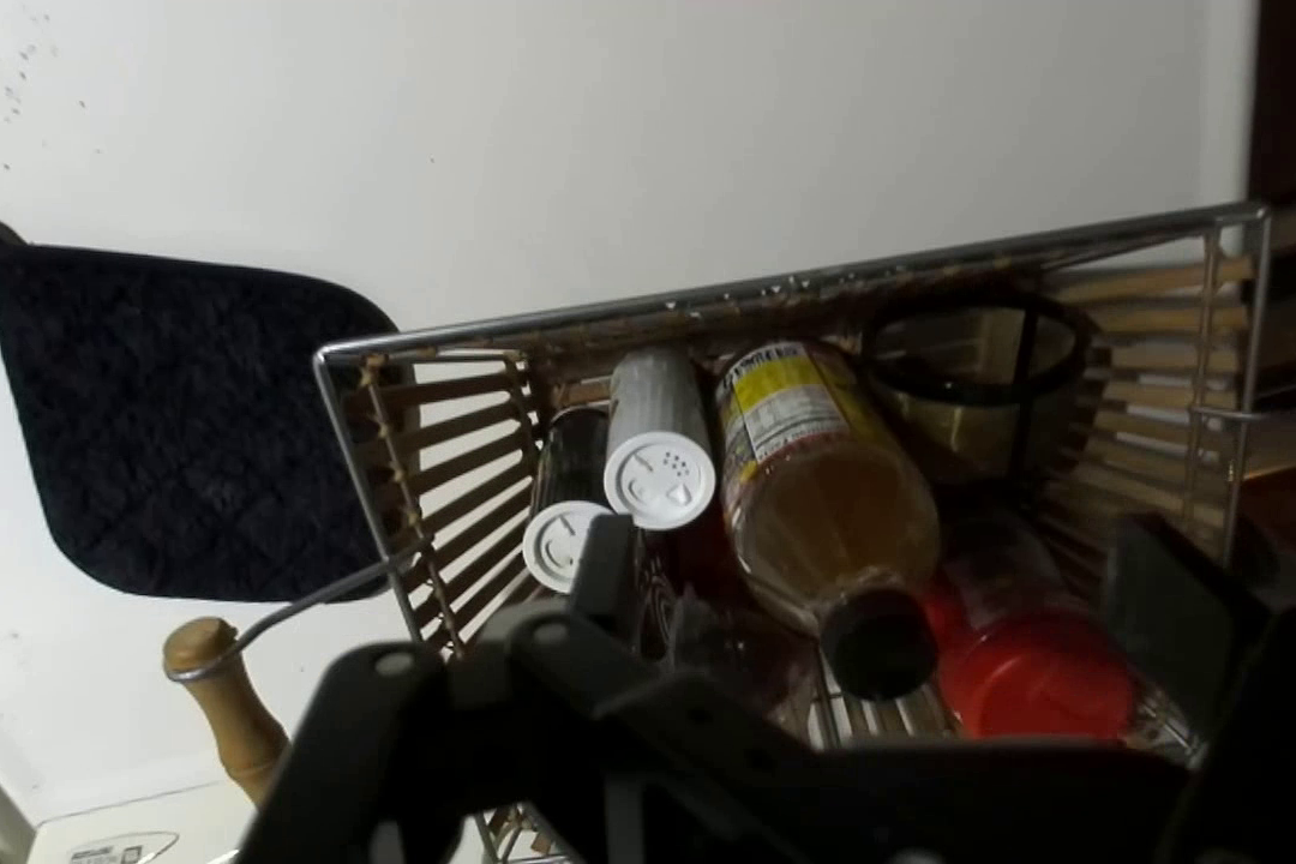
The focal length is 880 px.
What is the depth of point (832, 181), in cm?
37.7
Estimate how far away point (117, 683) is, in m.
0.456
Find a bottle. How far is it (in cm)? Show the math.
Pixel: (825, 490)
Edges: (738, 558), (925, 482)
Size in pixels = √((925 - 738)² + (558 - 482)²) = 202 px
Physical size ≈ 6.7 cm
Distance = focal length × physical size / size in pixels = 880 × 6.7 / 202 = 29.2 cm
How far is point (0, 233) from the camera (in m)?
0.358
